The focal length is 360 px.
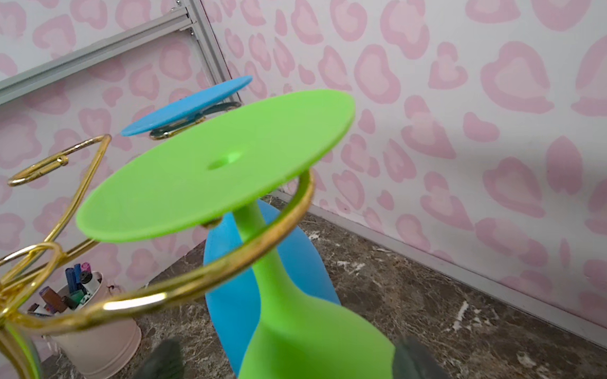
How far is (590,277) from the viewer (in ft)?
1.223

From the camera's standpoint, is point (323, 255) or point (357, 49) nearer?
point (357, 49)

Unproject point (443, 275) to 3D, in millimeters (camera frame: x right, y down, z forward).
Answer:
(179, 102, 480)

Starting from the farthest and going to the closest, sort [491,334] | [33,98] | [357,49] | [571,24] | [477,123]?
[33,98] → [357,49] → [491,334] → [477,123] → [571,24]

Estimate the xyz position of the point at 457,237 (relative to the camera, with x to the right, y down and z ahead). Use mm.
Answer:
(199, 56, 481)

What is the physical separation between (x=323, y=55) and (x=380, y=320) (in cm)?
33.6

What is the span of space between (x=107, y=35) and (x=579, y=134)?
2.285 ft

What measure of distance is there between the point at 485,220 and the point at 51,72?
26.34 inches

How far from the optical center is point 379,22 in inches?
15.59

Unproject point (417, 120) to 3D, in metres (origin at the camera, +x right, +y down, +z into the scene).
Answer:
(0.136, -0.079, 0.430)

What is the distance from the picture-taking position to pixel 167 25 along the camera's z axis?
63.5 centimetres

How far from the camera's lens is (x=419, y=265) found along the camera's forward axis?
50.5cm

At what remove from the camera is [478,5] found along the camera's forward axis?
1.022 ft

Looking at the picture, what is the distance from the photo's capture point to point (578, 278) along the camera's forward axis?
383 mm

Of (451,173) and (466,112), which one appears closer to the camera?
(466,112)

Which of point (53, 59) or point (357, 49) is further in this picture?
point (53, 59)

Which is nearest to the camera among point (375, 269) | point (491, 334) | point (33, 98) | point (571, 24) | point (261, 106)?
point (261, 106)

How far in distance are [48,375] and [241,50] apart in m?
0.602

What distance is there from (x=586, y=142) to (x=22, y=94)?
2.369 ft

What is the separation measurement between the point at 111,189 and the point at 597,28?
336 millimetres

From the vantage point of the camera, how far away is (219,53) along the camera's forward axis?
706mm

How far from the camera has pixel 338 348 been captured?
0.364 feet

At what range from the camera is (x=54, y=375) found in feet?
1.862
